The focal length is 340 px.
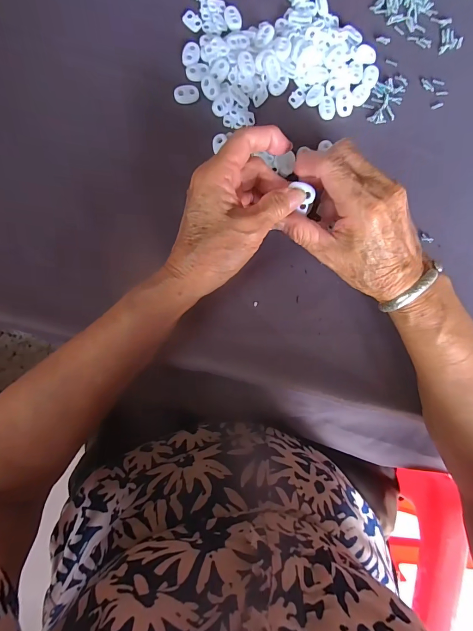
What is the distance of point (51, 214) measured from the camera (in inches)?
12.06

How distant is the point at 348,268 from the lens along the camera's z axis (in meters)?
0.26

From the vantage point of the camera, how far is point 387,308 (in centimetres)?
27.7

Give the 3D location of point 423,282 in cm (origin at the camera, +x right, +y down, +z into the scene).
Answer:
(14.2, -2.5, 25.6)

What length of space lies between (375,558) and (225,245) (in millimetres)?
302

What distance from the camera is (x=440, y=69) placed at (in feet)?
1.13

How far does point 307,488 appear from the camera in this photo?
297 millimetres

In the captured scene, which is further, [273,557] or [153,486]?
[153,486]

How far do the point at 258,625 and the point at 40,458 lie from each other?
17.8 cm

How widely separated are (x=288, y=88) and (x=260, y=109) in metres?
0.04

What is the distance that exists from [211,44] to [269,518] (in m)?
0.41

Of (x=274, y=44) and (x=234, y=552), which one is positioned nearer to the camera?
(x=234, y=552)

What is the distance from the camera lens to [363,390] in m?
0.31

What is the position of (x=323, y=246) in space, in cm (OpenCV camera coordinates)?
(6.7, -5.3, 26.1)

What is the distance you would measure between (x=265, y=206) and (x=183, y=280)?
0.262ft

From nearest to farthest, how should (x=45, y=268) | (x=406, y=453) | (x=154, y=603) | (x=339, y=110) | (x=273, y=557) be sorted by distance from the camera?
(x=154, y=603)
(x=273, y=557)
(x=45, y=268)
(x=339, y=110)
(x=406, y=453)

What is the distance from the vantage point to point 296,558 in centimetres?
21.7

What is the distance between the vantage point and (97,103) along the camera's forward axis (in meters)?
0.33

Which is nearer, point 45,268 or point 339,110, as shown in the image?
point 45,268

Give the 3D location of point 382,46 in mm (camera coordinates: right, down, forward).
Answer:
(147, -271, 339)

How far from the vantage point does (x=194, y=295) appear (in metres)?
0.24

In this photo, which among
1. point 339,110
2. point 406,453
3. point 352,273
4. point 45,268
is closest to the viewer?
point 352,273

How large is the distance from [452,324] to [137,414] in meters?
0.31
